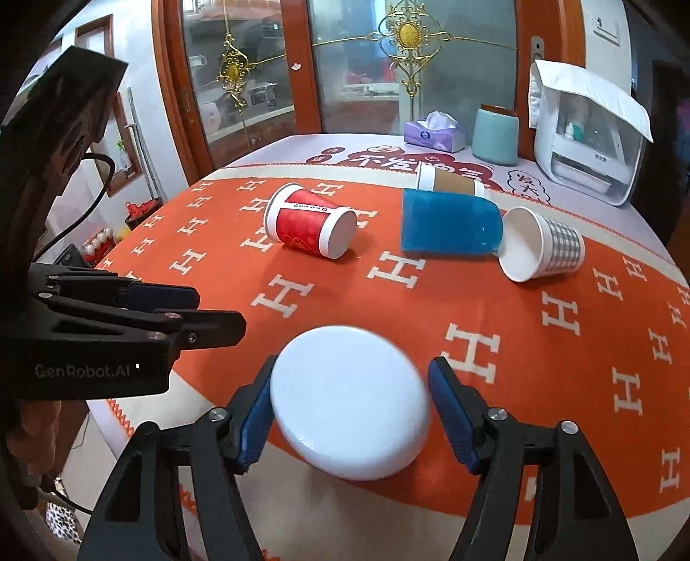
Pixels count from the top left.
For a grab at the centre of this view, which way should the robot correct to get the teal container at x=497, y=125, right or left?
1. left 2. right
2
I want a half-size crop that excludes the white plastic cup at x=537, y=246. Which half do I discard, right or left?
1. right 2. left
1
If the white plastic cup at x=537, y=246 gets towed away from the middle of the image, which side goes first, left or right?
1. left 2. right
2
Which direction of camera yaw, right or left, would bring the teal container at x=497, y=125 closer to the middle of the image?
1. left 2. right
2
